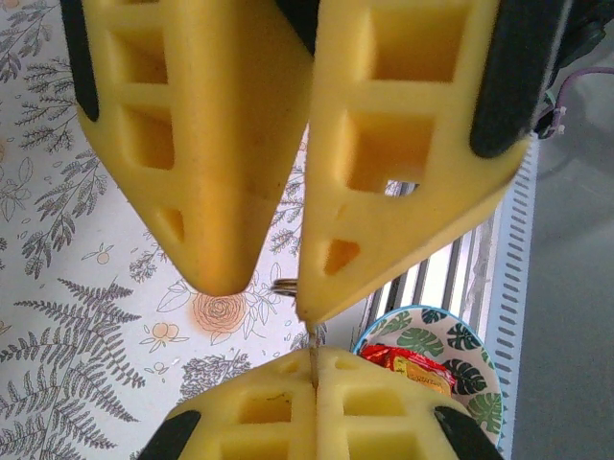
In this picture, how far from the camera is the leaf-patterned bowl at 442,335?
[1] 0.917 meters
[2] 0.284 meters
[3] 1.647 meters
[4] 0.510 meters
2
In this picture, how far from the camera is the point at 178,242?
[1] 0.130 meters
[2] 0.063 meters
2
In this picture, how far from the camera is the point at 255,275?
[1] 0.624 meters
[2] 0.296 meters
2
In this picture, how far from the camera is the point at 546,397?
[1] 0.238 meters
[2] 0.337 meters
2
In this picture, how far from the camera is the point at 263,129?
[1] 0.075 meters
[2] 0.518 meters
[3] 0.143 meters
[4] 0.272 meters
1
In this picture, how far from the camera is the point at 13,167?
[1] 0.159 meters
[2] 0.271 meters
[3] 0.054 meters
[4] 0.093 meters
2
